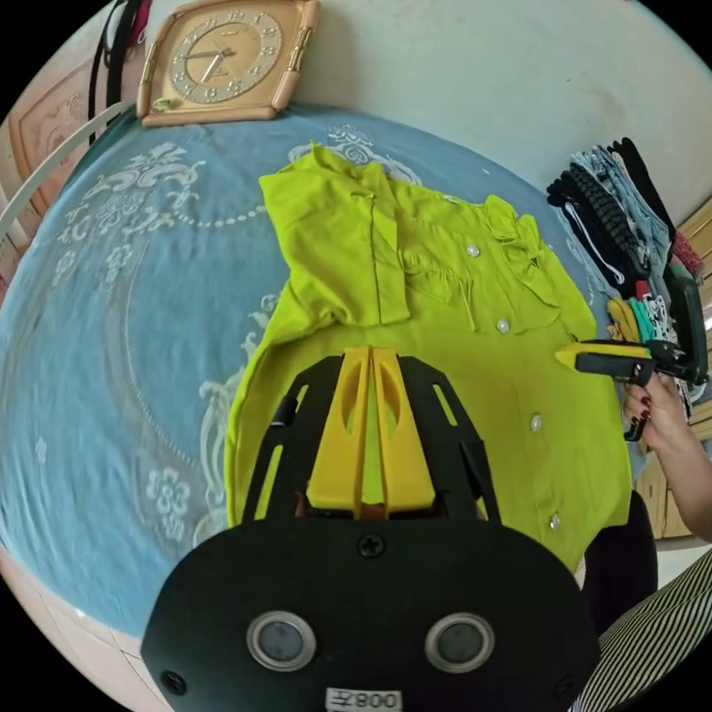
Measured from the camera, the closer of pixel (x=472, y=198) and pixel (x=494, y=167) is pixel (x=472, y=198).
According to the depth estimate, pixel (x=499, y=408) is 9.7 inches from the camera.
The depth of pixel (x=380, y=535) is 1.9 inches.
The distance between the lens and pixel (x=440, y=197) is 14.7 inches.
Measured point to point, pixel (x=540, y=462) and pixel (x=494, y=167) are 31.1 inches apart.
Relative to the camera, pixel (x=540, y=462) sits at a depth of 9.2 inches.
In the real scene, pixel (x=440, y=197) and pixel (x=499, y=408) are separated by 14.4 inches, point to point.
